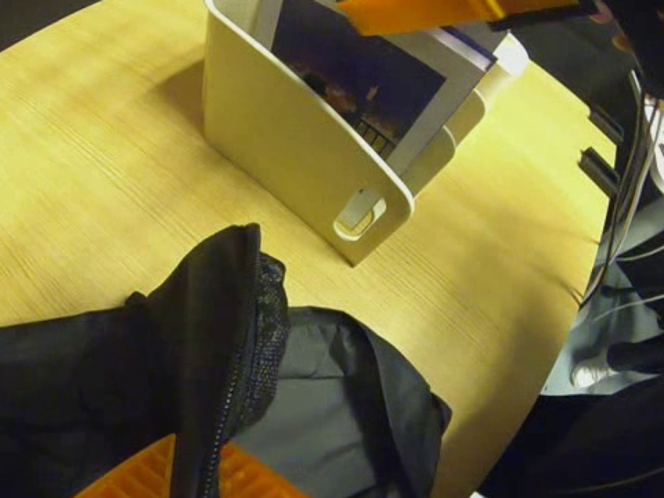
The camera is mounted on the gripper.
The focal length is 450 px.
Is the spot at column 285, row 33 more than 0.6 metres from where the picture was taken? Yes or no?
no

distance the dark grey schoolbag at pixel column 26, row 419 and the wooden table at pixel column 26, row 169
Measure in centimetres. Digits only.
29.8

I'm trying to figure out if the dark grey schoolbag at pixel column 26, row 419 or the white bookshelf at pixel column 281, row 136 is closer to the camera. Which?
dark grey schoolbag

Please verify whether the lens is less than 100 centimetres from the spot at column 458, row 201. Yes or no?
yes

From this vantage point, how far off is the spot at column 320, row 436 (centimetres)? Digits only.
34.4

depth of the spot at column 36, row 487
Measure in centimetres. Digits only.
21.6

